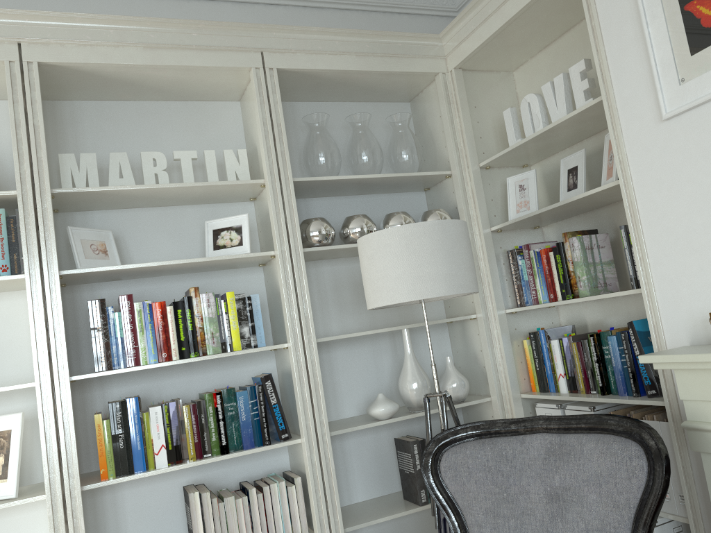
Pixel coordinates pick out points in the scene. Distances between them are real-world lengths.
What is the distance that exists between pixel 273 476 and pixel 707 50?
2284mm

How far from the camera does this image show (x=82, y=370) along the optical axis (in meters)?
2.65

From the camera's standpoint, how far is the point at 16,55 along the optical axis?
7.85ft

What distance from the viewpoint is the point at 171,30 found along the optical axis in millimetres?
2618

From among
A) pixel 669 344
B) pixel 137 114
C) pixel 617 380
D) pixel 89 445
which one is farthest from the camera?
pixel 137 114

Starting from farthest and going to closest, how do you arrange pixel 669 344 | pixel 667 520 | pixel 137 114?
pixel 137 114, pixel 667 520, pixel 669 344

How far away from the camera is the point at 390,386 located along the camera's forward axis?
10.4 ft

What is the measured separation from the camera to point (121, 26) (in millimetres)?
2541

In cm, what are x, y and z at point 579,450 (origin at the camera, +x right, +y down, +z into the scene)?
(69, 56, 189)

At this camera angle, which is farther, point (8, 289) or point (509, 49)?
point (509, 49)

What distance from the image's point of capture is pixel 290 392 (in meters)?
2.78

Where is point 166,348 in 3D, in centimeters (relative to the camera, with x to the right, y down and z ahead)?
(-77, 33, 251)

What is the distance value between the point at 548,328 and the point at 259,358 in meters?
1.38

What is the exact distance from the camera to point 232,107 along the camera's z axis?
3.09m

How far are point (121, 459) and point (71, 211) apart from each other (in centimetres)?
110

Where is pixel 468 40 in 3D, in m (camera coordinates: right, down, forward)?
(0.54, -1.09, 2.96)

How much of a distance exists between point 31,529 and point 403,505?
157 centimetres

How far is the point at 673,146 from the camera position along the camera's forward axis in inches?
78.7

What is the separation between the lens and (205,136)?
301 cm

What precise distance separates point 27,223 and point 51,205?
0.35ft

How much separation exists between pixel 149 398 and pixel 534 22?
2.39m

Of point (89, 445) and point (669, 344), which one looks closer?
point (669, 344)

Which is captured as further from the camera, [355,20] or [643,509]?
[355,20]
